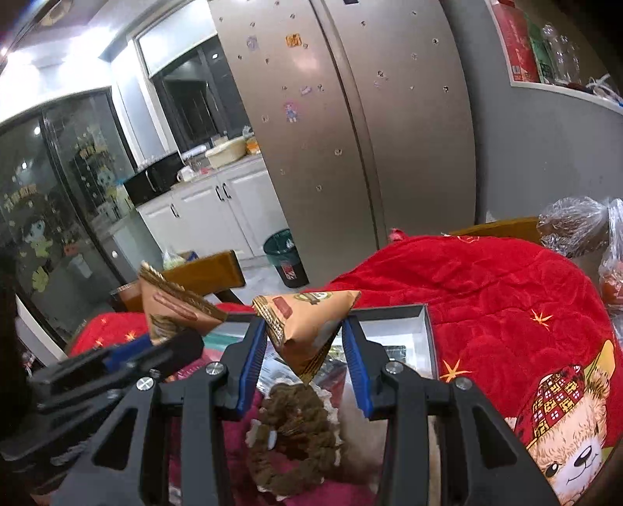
Taking depth into account, what's the distance between the spot at pixel (428, 363) and the spot at pixel (342, 416)? (in centimeters)
8.2 cm.

Taking depth into account, what's the distance between the spot at pixel (273, 154) and the spot at pixel (256, 457)? (in centimeters)
97.9 cm.

Taking depth into account, what's the distance between the spot at pixel (154, 370) and the spot at pixel (263, 139)? (in centimeters)
95.4 cm.

At what distance from the camera does the spot at pixel (154, 370) appear? (in centimeters)
9.3 cm.

distance camera the spot at pixel (428, 363)
(in centimeters)
14.8 cm.

i need the depth for the spot at pixel (422, 234)
(in centimeters)
101.7 cm.

Looking at this photo, what's the depth of the spot at pixel (256, 457)? (in centimeters)
10.3 cm.

Give the depth of the spot at pixel (273, 154) relative to the camera. (in centimeters)
90.9 cm.

